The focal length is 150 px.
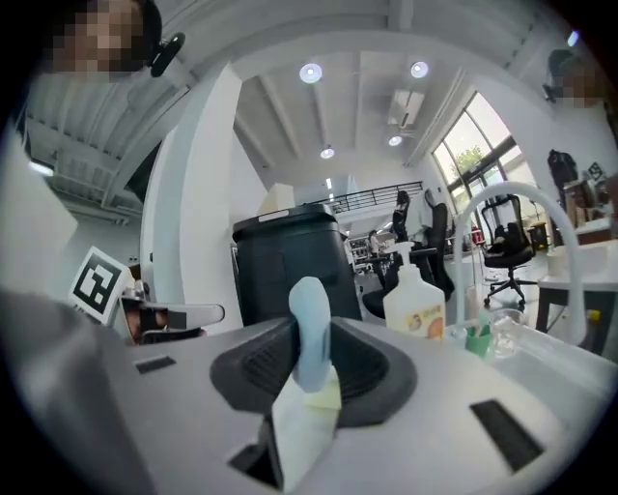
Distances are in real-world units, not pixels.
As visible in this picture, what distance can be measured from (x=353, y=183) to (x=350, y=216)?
1520 millimetres

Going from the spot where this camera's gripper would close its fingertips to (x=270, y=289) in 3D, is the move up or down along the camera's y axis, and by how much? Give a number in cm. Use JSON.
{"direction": "down", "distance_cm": 13.3}

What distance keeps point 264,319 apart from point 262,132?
6.211 m

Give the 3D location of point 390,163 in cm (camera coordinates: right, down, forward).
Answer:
(313.9, -338.0, 512.2)

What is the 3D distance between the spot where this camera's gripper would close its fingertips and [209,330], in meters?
0.470

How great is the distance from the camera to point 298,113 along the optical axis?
3930 mm

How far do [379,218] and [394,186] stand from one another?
60.25 inches

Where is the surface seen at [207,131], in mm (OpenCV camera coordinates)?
(-483, -516, 467)

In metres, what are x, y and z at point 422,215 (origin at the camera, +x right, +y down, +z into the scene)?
(0.741, -0.213, 0.853)

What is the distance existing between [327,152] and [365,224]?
317.1cm

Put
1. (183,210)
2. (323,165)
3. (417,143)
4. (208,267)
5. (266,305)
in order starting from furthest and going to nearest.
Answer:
(323,165)
(417,143)
(266,305)
(208,267)
(183,210)

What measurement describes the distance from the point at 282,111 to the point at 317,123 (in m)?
1.326

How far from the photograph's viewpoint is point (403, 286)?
0.720ft

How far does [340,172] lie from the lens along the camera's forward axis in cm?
580.3

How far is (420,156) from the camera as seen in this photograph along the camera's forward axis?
14.643 ft

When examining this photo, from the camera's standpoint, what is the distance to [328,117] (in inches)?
156.67

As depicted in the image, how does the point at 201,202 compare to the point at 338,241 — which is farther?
the point at 338,241

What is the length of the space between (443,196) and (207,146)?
6.217m

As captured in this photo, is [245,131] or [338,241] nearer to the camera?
[338,241]

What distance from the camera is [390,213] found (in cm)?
510.1

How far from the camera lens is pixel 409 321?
19.0 cm

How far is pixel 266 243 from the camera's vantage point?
24.63 inches

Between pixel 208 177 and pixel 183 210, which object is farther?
pixel 208 177

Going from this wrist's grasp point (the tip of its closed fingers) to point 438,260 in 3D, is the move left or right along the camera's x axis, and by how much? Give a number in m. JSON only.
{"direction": "right", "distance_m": 0.737}

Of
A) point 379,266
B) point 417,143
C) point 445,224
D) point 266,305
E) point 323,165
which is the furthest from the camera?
point 323,165

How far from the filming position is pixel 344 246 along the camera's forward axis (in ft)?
2.225

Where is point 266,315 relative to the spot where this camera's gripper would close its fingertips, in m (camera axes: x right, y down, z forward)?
(-0.198, 0.250, 0.477)
